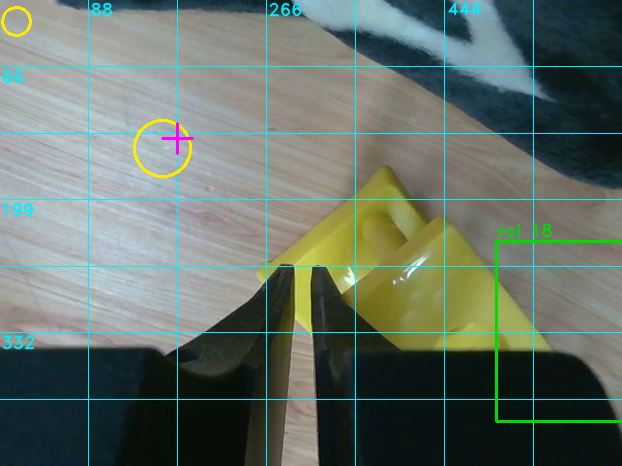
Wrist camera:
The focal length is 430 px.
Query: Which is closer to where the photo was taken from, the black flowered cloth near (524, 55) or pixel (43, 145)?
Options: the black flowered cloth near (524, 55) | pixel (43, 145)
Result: the black flowered cloth near (524, 55)
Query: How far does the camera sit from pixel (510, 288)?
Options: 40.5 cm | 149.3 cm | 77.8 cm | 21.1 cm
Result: 21.1 cm
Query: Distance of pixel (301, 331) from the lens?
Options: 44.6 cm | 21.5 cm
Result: 21.5 cm
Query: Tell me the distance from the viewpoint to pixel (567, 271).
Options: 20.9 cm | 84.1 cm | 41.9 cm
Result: 20.9 cm
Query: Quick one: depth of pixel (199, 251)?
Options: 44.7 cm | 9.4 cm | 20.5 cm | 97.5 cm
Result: 20.5 cm
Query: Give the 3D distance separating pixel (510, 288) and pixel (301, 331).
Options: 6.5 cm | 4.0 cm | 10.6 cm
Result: 10.6 cm
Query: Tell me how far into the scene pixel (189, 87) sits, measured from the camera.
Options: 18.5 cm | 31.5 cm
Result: 18.5 cm
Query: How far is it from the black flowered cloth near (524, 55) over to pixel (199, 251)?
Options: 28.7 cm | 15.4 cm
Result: 15.4 cm
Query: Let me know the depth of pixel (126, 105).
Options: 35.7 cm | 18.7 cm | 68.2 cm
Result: 18.7 cm
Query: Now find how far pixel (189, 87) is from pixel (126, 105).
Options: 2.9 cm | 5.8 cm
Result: 2.9 cm
